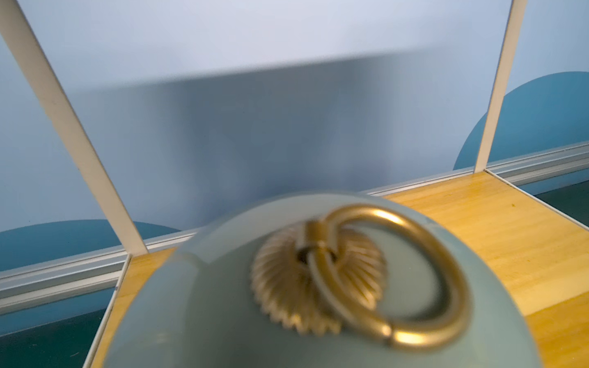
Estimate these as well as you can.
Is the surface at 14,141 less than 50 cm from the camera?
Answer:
Yes.
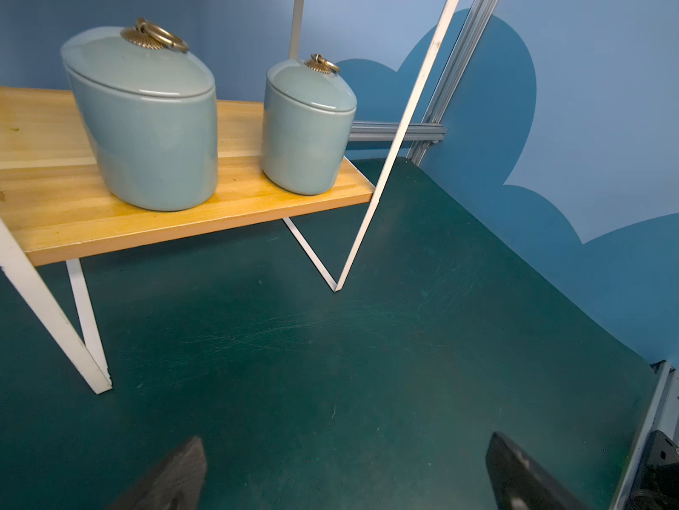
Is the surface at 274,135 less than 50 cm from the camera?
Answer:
Yes.
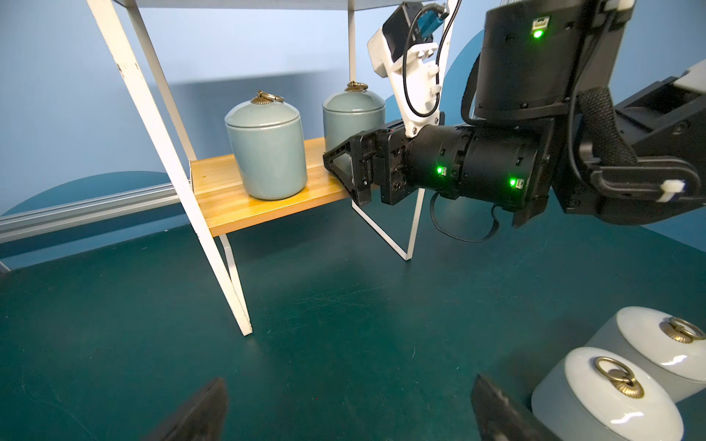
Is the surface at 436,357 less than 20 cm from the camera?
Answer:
No.
